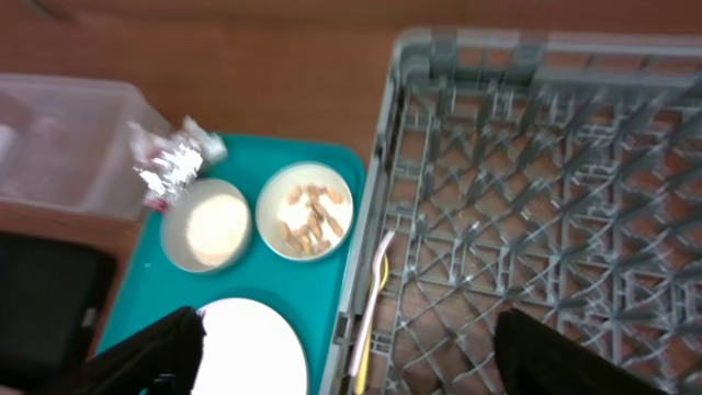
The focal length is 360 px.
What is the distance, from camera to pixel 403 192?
452 millimetres

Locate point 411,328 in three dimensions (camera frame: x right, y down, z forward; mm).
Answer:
(72, 150, 402)

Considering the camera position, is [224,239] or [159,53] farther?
[159,53]

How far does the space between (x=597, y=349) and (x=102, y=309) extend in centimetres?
60.9

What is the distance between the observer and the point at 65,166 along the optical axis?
0.589 metres

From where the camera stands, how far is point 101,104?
53.7 centimetres

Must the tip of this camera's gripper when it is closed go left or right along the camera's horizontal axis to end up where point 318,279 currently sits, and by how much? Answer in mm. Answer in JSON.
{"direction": "left", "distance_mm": 36}

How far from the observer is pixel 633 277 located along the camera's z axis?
1.221ft

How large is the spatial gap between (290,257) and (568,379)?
369 mm

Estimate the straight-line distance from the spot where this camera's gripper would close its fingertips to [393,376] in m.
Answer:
0.338

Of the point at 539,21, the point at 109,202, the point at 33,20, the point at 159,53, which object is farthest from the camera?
the point at 33,20

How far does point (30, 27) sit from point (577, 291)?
1.073 meters

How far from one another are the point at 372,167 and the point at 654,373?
1.121 ft

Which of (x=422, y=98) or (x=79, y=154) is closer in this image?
(x=422, y=98)

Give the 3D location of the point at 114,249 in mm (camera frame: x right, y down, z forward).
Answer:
(-343, 79, 520)

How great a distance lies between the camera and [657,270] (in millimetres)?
369

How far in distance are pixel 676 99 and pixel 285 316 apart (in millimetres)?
518

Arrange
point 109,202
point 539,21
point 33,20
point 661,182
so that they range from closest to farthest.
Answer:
point 661,182
point 109,202
point 539,21
point 33,20

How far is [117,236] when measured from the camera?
52.5cm

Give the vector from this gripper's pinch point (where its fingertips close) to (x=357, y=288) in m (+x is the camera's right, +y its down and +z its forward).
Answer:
(0.010, 0.060, 0.270)

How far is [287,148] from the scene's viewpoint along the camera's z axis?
508 millimetres

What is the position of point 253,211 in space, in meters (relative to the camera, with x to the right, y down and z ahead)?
(-0.129, 0.021, 0.491)

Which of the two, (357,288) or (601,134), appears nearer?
(357,288)

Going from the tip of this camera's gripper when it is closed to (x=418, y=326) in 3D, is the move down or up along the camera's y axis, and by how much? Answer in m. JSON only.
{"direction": "down", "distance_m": 0.113}

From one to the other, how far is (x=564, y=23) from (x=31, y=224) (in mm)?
858

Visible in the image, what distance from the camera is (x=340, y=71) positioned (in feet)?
1.795

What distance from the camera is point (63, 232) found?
548 millimetres
